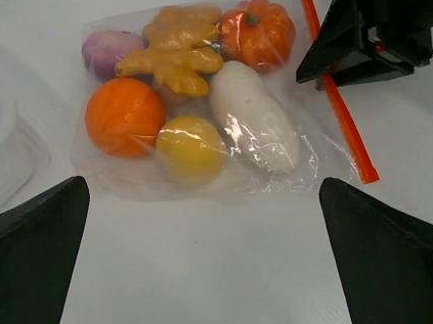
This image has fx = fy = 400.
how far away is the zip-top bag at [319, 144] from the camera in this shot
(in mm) 381 mm
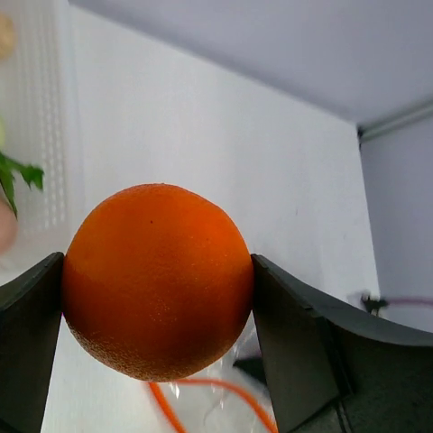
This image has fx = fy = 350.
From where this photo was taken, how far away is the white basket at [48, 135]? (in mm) 317 mm
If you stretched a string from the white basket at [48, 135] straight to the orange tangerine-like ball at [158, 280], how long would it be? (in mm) 254 mm
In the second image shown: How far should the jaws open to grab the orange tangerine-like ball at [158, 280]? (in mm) 66 mm
